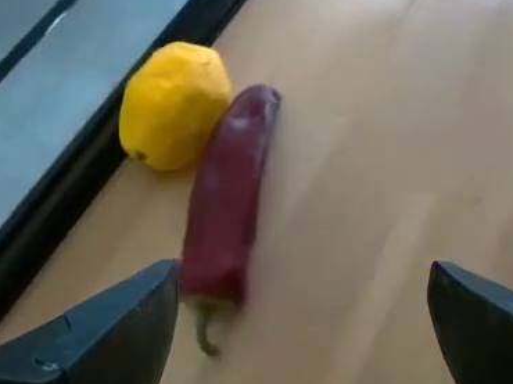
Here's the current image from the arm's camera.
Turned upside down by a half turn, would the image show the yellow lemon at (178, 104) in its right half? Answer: yes
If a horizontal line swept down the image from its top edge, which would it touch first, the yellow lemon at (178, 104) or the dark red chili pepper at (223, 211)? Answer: the yellow lemon
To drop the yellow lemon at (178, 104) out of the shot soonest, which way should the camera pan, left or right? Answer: right
